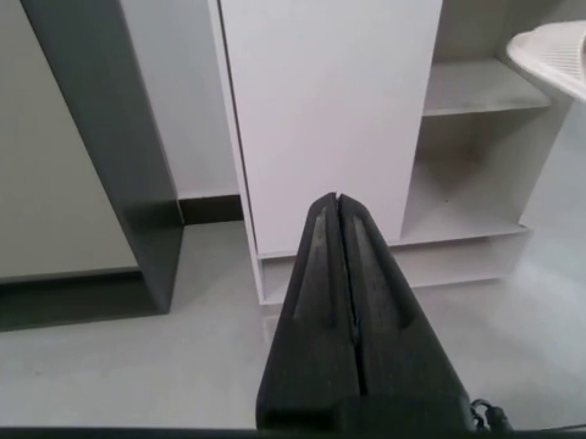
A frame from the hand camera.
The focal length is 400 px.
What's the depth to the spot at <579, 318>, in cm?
~83.7 centimetres
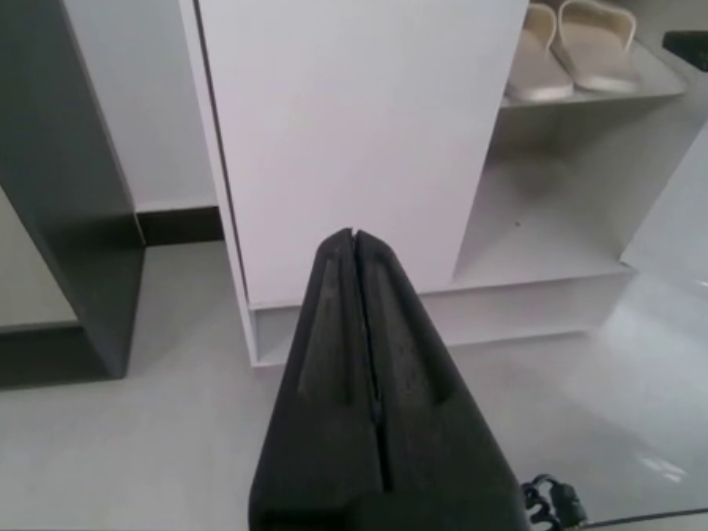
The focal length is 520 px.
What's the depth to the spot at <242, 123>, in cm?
~48.3 centimetres
